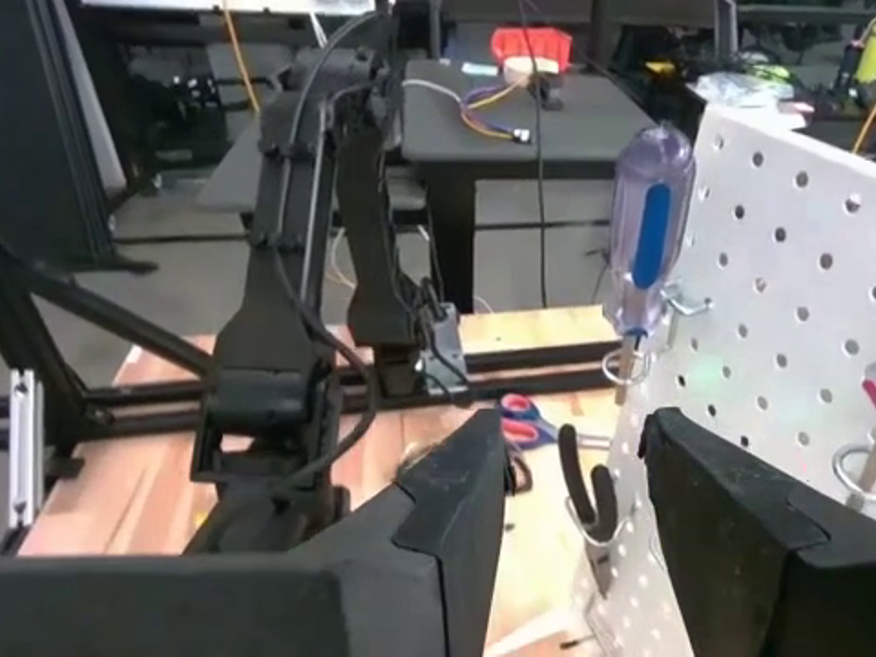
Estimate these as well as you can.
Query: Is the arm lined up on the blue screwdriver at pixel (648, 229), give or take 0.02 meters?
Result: No
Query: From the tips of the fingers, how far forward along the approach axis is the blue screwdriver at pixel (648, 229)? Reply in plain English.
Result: About 0.127 meters along the axis.
